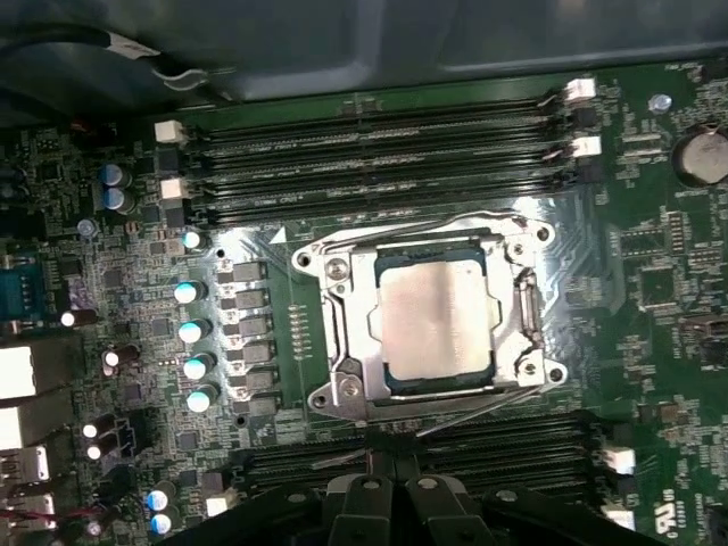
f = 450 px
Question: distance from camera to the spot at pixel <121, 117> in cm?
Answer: 17.6cm

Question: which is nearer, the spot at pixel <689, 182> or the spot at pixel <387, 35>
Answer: the spot at pixel <387, 35>

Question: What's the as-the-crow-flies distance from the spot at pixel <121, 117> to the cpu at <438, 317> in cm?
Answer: 14.7cm

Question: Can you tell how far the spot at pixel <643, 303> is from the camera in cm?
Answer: 18.2cm

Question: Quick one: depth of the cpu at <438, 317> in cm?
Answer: 17.2cm

